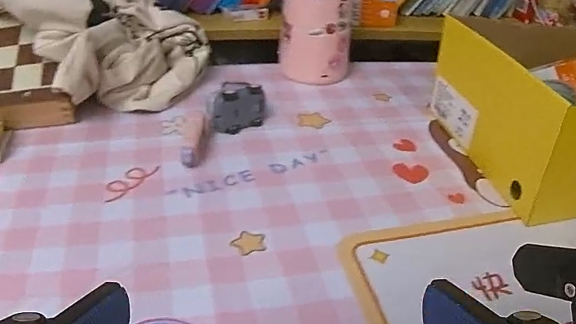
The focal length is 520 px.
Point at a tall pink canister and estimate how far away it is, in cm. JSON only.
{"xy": [318, 12], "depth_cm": 56.9}
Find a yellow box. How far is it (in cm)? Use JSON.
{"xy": [563, 129], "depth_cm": 35.6}
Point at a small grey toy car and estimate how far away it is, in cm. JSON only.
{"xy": [235, 107], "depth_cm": 50.1}
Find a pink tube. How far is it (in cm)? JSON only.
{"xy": [196, 140], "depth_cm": 45.9}
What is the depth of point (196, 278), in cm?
34.7
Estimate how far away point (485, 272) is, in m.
0.362
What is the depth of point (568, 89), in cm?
45.7
